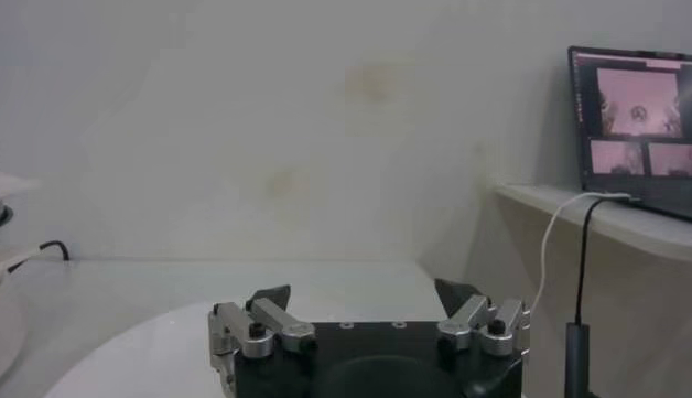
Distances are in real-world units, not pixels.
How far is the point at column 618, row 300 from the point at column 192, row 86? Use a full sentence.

A string stretched from the point at column 618, row 300 to the point at column 192, row 86 would measure 87.4cm.

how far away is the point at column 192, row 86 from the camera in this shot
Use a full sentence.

The camera is separated from the point at column 192, row 86 by 57.0cm.

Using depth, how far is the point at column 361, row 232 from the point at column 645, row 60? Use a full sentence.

In the real scene, the point at column 361, row 232 and the point at column 645, row 60 are separated by 57.0cm, point to point.

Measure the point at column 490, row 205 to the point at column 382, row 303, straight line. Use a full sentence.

Going straight from the point at column 490, row 205 to the point at column 382, row 303 covers 30.0cm.

